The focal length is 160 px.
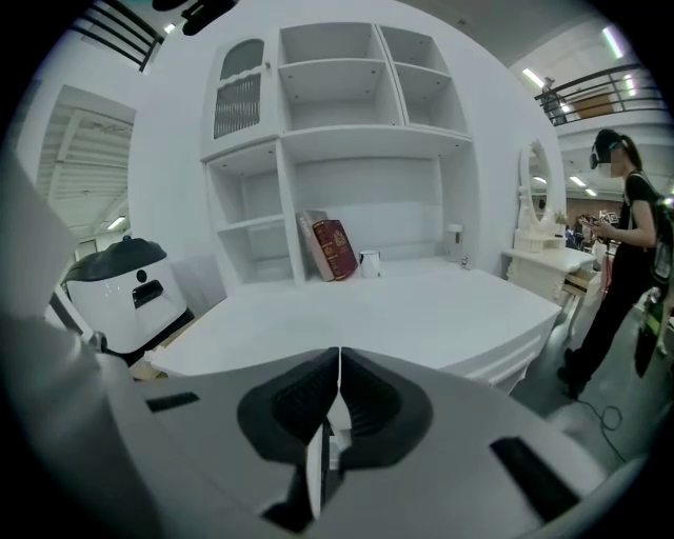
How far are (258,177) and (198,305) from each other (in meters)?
0.921

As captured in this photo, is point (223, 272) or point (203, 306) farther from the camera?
point (203, 306)

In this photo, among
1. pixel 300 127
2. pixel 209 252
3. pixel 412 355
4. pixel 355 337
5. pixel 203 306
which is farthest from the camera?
pixel 203 306

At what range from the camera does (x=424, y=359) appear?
21.7cm

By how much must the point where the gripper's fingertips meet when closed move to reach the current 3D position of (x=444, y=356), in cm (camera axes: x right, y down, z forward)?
(17.7, 9.1, 10.6)

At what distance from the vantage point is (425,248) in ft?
2.580

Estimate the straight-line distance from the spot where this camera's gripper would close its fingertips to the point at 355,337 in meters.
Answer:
0.208

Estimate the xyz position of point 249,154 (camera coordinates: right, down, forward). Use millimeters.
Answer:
(-321, -401, 441)

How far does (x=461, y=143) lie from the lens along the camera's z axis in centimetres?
44.5

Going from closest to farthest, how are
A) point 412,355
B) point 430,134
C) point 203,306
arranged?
point 412,355
point 430,134
point 203,306

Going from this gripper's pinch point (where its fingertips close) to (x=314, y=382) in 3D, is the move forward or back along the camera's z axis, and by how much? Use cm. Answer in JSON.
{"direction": "back", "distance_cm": 3.1}

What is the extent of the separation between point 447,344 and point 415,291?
233 mm

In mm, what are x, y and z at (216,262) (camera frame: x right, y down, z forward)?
(-712, -32, 776)

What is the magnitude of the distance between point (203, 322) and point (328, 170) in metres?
0.771

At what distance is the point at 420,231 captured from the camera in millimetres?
762

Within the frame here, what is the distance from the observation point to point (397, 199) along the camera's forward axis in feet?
2.361

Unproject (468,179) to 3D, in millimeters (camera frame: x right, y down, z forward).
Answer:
(532, -371, 505)

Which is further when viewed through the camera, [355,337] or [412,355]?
[355,337]

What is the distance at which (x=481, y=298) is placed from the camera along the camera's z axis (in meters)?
0.349

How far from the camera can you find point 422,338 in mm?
263

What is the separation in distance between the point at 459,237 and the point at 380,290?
0.494 m

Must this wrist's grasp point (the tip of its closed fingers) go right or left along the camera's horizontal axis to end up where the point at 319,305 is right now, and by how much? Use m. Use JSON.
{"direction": "left", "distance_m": 0.051}

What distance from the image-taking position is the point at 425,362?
21.0 centimetres

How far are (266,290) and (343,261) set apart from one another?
1.038 feet

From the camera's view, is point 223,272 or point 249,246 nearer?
point 223,272

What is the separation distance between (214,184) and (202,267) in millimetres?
580

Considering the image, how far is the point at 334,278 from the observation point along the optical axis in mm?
605
